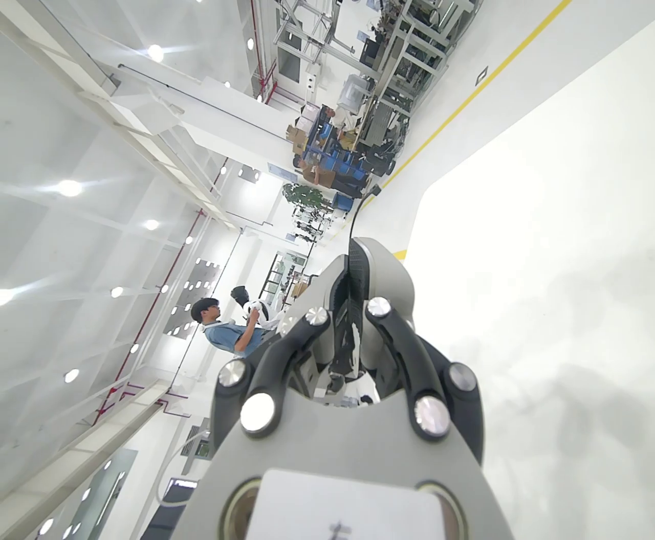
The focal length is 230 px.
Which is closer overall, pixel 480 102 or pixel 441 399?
pixel 441 399

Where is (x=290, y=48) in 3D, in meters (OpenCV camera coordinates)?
(-0.880, -3.188, 3.566)

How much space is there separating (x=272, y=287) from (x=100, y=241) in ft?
12.46

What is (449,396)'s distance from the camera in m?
0.07

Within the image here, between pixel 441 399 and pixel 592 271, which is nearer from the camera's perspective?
pixel 441 399

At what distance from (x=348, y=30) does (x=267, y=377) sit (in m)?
5.49

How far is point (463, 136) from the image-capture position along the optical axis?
200.7cm

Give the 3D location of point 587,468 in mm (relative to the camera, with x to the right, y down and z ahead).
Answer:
(202, 181, 189)

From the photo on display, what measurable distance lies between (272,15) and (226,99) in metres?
2.85

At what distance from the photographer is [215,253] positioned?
711.2 centimetres

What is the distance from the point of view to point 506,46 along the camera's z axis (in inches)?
74.52

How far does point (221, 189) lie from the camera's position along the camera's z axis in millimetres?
7239

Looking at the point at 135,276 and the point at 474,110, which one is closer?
the point at 474,110

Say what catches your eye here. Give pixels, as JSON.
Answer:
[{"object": "zip tie", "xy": [356, 212]}]

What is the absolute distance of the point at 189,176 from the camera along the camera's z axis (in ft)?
18.42

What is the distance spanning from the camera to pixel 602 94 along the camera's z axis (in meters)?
0.30

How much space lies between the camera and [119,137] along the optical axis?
14.693 ft

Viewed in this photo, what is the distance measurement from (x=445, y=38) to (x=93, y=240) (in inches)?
271.76
